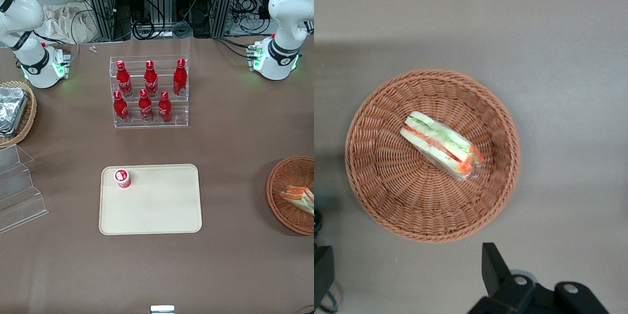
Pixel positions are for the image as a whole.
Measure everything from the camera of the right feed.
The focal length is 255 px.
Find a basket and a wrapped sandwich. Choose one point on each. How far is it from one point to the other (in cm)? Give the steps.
Basket: at (378, 196), depth ≈ 46.6 cm
Wrapped sandwich: at (442, 145), depth ≈ 36.6 cm
Offset in the image plane ≈ 14.7 cm
Depth offset = 46.6 − 36.6 = 10.0 cm
Total distance = √(offset in the image plane² + depth offset²) = √(14.7² + 10.0²) = 17.8 cm
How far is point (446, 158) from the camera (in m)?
0.358
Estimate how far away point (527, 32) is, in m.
0.442
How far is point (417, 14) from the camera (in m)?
0.441
